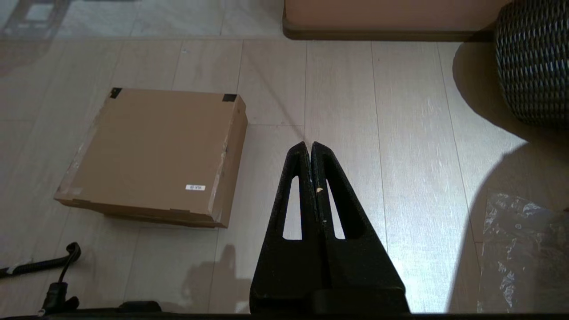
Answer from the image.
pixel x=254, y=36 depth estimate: 36.4 in.
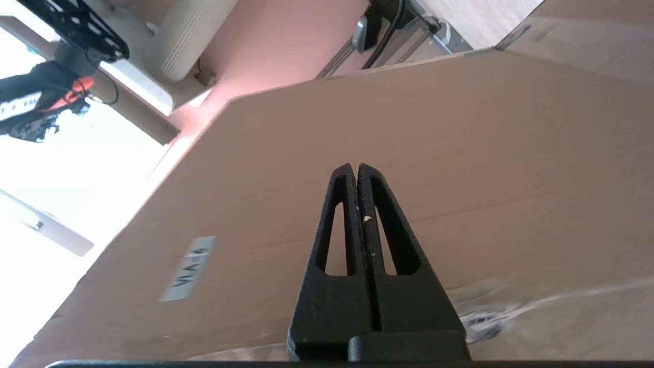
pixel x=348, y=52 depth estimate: 53.8 in.
